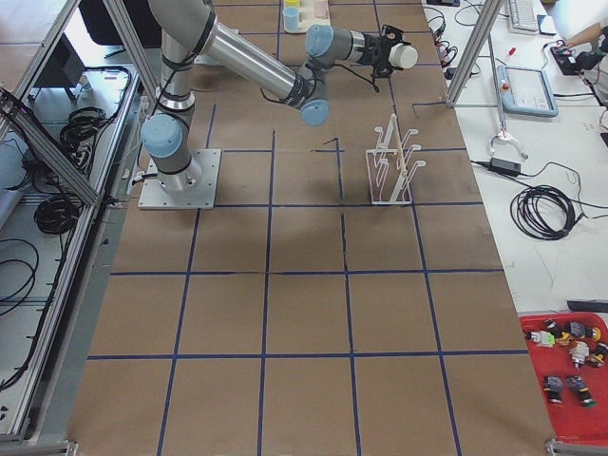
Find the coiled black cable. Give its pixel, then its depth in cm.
(539, 212), 121.5 cm
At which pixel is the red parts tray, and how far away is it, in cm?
(561, 346), 100.8 cm
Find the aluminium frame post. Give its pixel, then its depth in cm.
(485, 20), 110.5 cm
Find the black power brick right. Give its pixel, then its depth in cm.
(495, 162), 133.6 cm
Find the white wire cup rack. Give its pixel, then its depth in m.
(388, 168), 1.081 m
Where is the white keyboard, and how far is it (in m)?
(524, 19), 1.763 m
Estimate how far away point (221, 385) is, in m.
0.910
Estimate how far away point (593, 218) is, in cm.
121.8
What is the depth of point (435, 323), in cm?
98.1
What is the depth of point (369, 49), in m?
0.938
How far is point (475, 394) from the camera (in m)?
0.892
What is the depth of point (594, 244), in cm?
118.1
